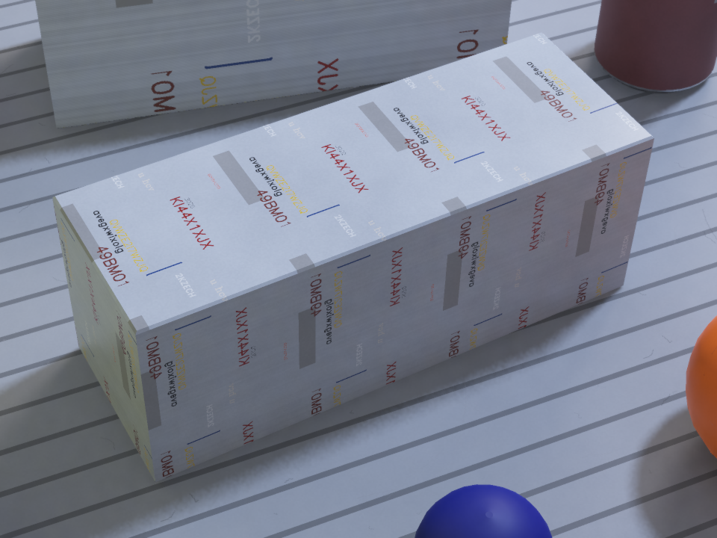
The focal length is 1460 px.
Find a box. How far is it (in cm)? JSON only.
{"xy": [348, 246], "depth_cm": 45.8}
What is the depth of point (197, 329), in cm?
44.4
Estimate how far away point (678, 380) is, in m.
0.52
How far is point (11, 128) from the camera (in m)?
0.61
